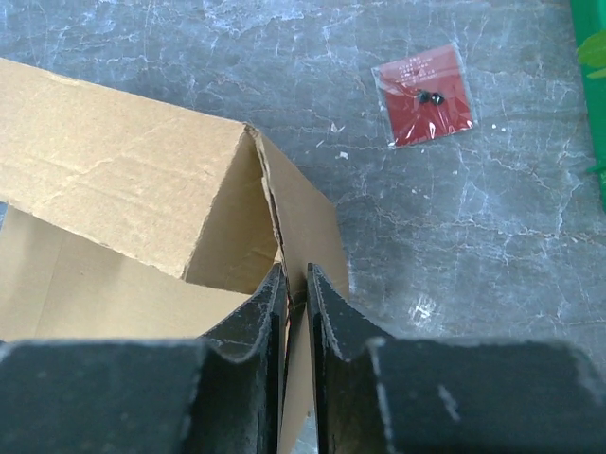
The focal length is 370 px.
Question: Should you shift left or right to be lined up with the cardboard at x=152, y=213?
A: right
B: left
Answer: B

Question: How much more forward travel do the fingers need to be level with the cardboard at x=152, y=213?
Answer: 0.8 centimeters

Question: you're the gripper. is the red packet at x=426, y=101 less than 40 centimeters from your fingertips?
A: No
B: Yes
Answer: B

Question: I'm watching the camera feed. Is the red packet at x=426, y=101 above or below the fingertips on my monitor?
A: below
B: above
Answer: B

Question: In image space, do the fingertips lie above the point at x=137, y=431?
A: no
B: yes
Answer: B

